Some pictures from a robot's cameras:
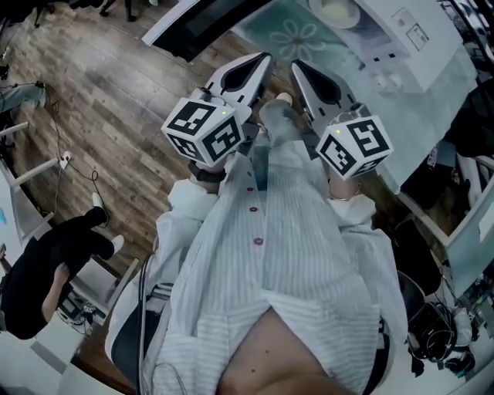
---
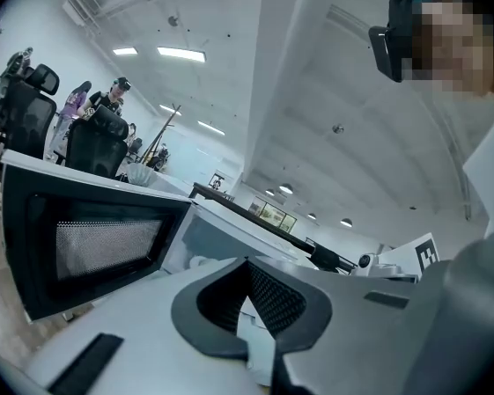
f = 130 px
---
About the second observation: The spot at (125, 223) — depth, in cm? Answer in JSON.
{"estimate_cm": 17.7}
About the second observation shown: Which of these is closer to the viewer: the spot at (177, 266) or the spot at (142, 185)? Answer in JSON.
{"estimate": "spot at (177, 266)"}
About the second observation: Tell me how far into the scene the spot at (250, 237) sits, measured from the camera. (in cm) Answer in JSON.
{"estimate_cm": 35.5}
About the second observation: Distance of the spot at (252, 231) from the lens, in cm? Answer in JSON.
{"estimate_cm": 40.7}
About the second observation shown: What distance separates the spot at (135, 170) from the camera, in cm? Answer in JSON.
{"estimate_cm": 113.8}
